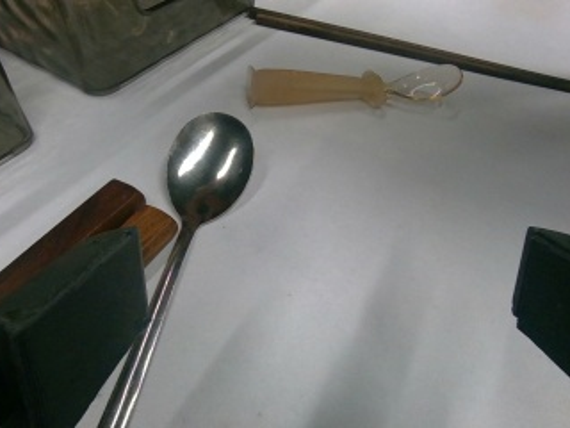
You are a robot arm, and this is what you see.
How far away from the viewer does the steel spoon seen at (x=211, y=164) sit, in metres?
Around 0.164 m.
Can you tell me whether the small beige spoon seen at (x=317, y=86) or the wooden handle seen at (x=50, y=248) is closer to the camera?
The wooden handle is closer to the camera.
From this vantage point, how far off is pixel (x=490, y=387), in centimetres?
Estimated at 13.2 cm.
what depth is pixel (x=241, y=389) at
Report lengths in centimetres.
Approximately 12.3 cm.
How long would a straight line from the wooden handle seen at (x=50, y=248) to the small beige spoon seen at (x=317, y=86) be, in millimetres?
They're about 151 mm apart.
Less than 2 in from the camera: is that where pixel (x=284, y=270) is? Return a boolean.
false
